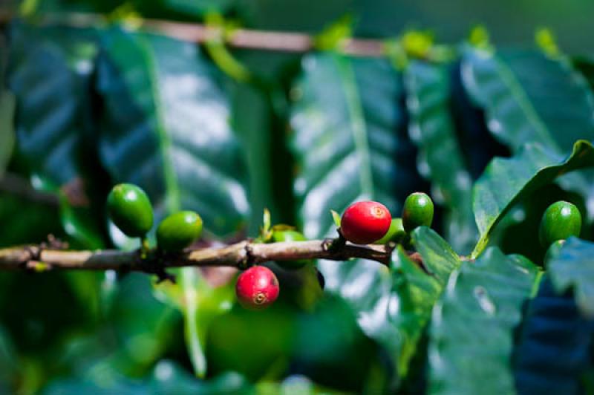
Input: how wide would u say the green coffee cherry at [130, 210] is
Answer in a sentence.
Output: That'd be about 1.2 centimetres.
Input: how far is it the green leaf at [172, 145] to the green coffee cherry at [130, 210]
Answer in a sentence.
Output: It's about 11.1 centimetres.
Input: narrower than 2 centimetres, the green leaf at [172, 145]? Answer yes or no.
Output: no
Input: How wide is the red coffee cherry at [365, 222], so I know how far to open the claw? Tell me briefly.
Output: About 1.3 centimetres, judging by the image.
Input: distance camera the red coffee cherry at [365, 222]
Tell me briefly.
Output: Estimated at 27.6 centimetres.
